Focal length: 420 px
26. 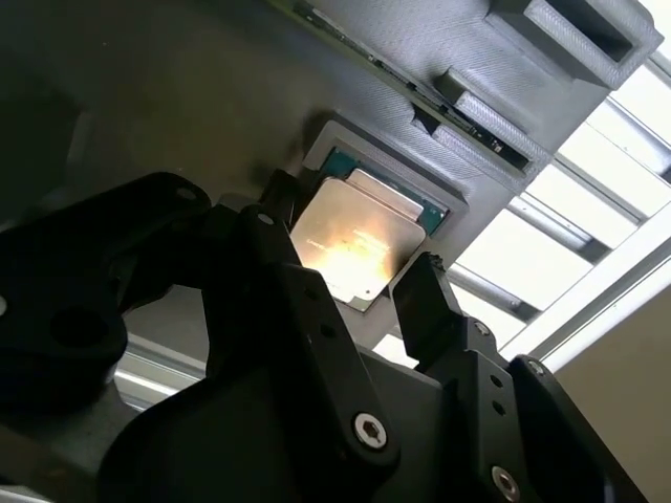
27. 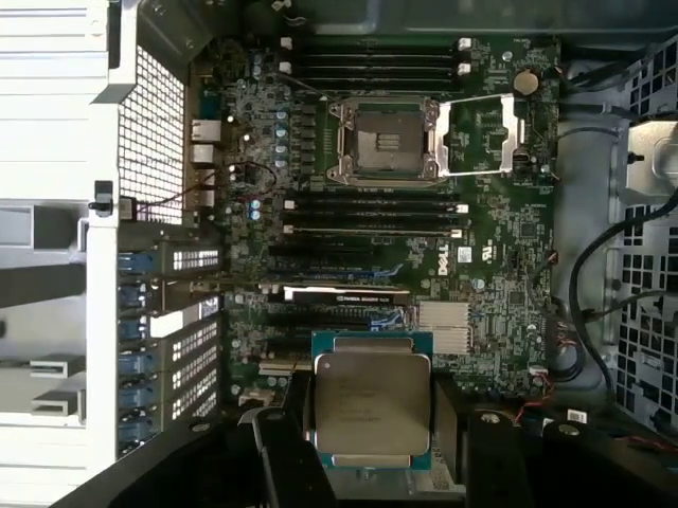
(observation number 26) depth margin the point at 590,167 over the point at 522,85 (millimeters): 24
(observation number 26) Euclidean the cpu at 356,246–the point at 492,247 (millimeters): 64
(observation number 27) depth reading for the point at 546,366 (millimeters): 361
